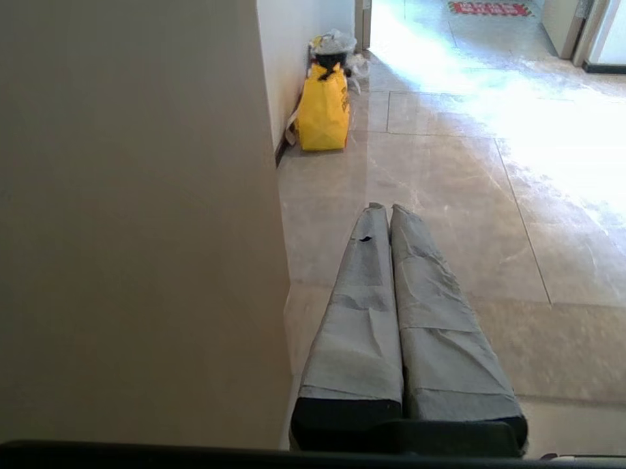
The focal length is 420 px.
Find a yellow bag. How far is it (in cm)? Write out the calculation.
Pixel: (325, 98)
Edge pixels: (322, 66), (322, 150)
Apparent size = 150 − 66 = 84 px
Physical size ≈ 30.5 cm
Distance = focal length × physical size ÷ apparent size = 420 × 30.5 ÷ 84 = 152.5 cm
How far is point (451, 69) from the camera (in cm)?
222.2
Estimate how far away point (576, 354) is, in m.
0.90
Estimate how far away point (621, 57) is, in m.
2.14
